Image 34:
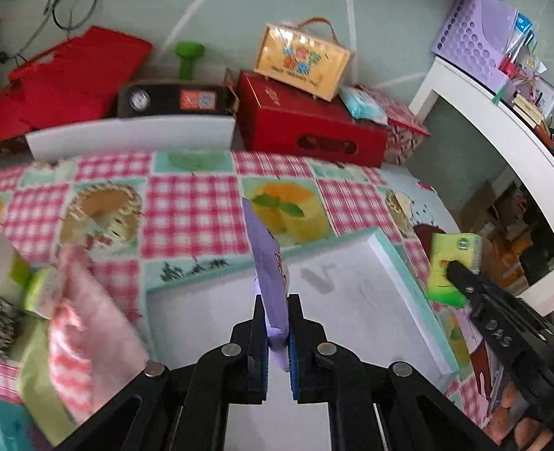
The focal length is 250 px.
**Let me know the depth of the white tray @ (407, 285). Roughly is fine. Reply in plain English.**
Its depth is about 28cm.

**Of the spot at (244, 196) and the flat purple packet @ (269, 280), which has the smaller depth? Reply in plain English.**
That's the flat purple packet @ (269, 280).

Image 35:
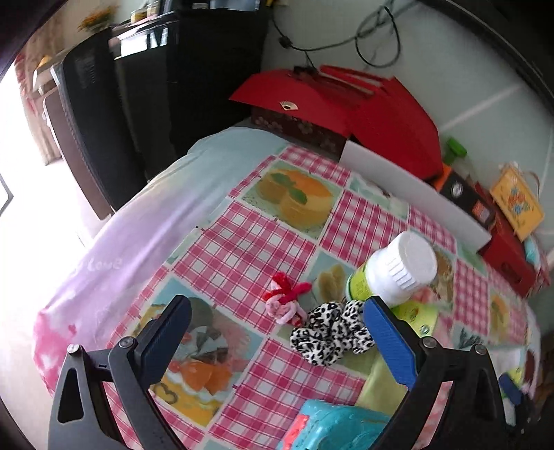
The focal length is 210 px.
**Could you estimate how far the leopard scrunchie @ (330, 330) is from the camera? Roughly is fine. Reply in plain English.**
The camera is 19cm from the leopard scrunchie @ (330, 330).

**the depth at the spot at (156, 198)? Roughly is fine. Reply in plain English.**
The depth is 26cm.

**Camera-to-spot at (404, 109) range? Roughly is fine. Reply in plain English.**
Roughly 34cm from the viewpoint.

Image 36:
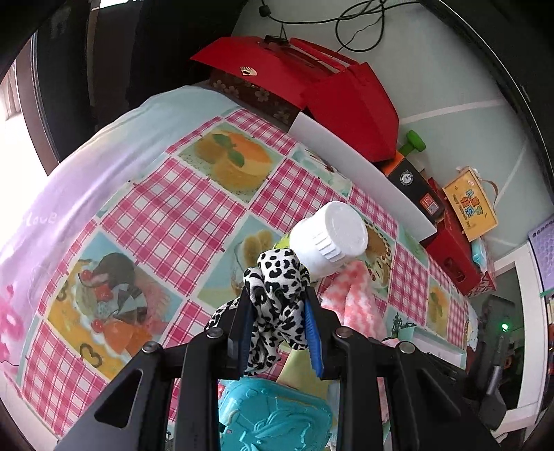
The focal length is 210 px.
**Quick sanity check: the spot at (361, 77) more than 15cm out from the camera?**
yes

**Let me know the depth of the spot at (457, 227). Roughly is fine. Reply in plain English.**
The depth is 48cm.

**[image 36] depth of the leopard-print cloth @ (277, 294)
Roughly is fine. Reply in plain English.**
I'd estimate 10cm.

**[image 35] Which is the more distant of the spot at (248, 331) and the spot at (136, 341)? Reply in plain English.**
My answer is the spot at (248, 331).

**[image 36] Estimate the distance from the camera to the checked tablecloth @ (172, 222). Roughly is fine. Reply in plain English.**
The camera is 20cm from the checked tablecloth @ (172, 222).

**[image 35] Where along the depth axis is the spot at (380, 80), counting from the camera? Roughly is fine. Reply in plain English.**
The depth is 38cm.

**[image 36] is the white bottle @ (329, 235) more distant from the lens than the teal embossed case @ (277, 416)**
yes

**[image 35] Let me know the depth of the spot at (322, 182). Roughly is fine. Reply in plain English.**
It's 32cm away.

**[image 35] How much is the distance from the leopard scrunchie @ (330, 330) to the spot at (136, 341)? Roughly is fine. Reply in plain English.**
I'd say 17cm.

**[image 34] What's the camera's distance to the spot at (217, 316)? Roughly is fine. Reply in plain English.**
Close to 22cm.

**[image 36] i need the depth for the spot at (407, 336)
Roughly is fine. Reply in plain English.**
Close to 24cm.

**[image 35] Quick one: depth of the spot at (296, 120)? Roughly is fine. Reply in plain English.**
The spot at (296, 120) sits about 50cm away.

